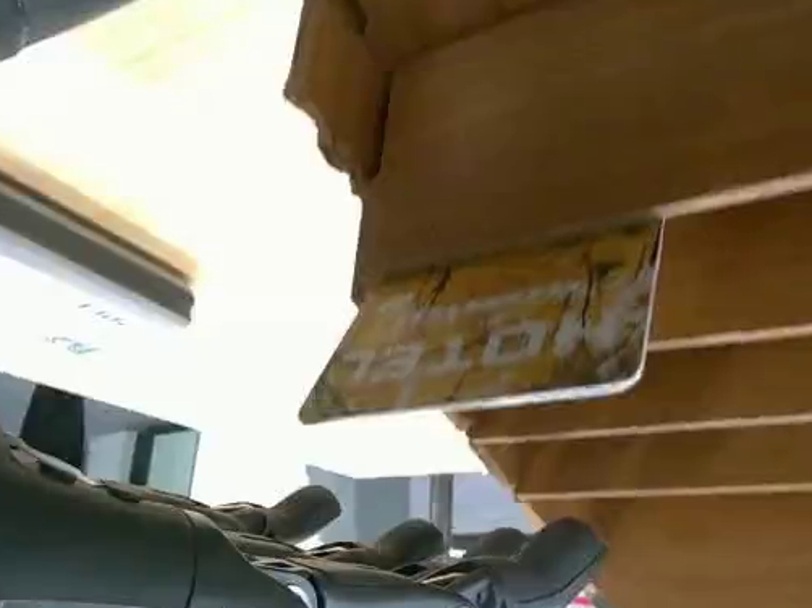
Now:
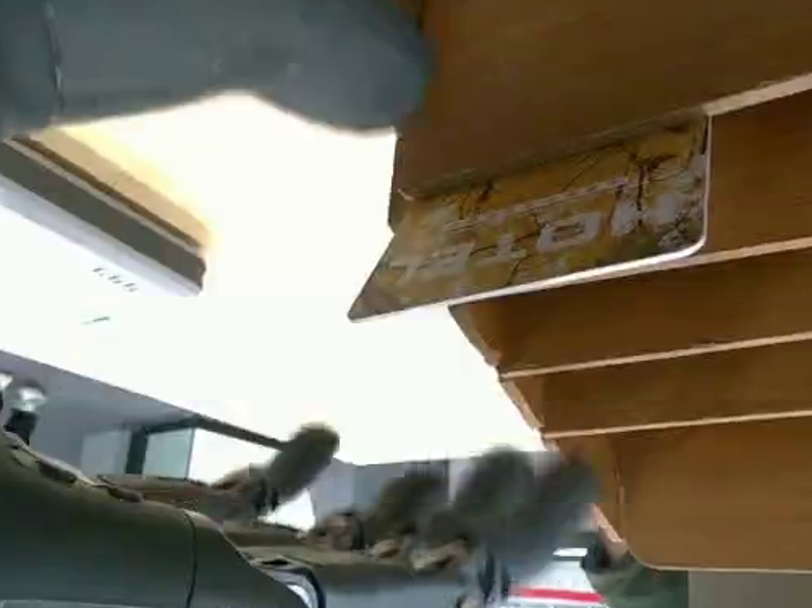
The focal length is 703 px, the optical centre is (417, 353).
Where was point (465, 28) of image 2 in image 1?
[429, 104]
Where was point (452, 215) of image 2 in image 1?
[407, 306]
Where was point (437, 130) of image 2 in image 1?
[399, 211]
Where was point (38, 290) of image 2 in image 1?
[26, 323]
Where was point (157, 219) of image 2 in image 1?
[145, 253]
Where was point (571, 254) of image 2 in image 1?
[513, 372]
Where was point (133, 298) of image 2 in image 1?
[121, 330]
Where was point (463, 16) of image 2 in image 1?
[428, 92]
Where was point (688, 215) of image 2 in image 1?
[629, 340]
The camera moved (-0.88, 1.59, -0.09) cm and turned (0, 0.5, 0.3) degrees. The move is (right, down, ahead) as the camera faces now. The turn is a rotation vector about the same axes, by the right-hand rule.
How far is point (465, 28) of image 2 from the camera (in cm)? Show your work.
In image 1: (429, 104)
Lens distortion: small
Corrected for the turn = (429, 104) rotated by (0, -0.5, -0.3) degrees = (422, 104)
Parallax in y = 104 − 28 = 76 px
Pixels from centre = 104 − 353 = -249 px
Depth = (focal length × move down − pixels from centre × move ahead) / parallax = (703 × 1.59 − (-249) × (-0.09)) / 76 = (1117.77 − 22.41) / 76 = 1095.36 / 76 = 14.4 cm
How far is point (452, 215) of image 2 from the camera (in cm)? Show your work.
In image 1: (407, 306)
Lens distortion: small
Corrected for the turn = (407, 306) rotated by (0, -0.5, -0.3) degrees = (401, 306)
Parallax in y = 306 − 215 = 91 px
Pixels from centre = 306 − 353 = -47 px
Depth = (focal length × move down − pixels from centre × move ahead) / parallax = (703 × 1.59 − (-47) × (-0.09)) / 91 = (1117.77 − 4.23) / 91 = 1113.54 / 91 = 12.2 cm
